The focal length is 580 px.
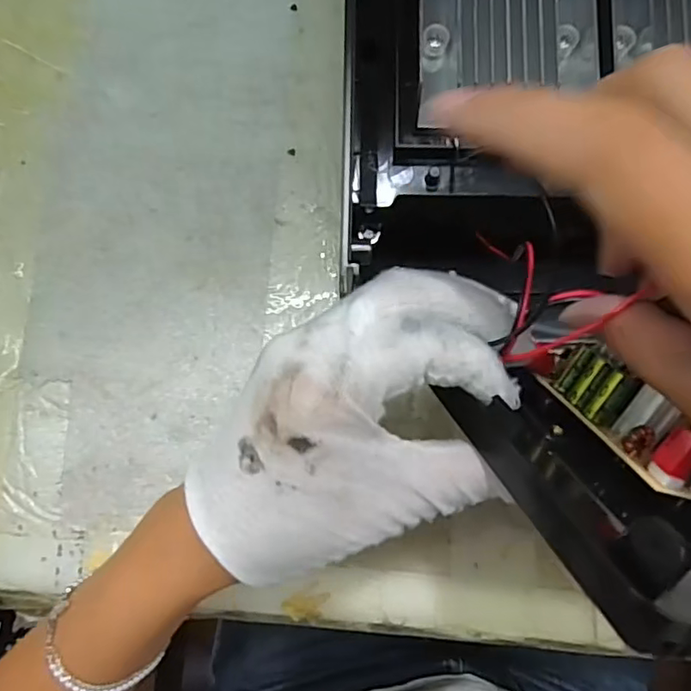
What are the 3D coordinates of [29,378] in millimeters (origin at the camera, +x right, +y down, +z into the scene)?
(-174, 18, 319)

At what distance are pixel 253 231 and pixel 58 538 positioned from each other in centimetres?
19.5

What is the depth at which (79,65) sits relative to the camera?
0.342m

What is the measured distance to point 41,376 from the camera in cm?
32.0

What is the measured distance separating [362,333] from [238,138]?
0.212 metres

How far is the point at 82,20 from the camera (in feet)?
1.128

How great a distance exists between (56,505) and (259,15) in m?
0.301

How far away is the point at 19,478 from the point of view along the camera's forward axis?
0.310 metres

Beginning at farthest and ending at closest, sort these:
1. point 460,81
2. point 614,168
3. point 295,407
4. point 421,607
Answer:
point 421,607 > point 460,81 > point 295,407 > point 614,168

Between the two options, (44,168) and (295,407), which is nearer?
(295,407)

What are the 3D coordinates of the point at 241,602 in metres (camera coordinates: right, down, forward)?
(-0.054, 0.134, 0.308)

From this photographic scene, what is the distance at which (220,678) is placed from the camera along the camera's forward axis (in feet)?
1.627

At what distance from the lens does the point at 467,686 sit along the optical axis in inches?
16.16

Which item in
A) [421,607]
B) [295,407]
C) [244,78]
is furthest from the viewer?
[244,78]

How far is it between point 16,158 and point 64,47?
7.5 cm

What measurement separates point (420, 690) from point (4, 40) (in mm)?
503

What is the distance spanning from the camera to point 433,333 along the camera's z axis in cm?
16.9

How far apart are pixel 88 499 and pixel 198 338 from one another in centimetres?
10.3

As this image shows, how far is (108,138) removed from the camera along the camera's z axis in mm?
336

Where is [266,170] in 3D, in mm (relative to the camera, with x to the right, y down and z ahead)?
(-46, -101, 331)

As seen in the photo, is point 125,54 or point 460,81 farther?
point 125,54

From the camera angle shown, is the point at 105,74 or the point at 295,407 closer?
the point at 295,407

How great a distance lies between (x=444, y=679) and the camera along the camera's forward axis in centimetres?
42.7
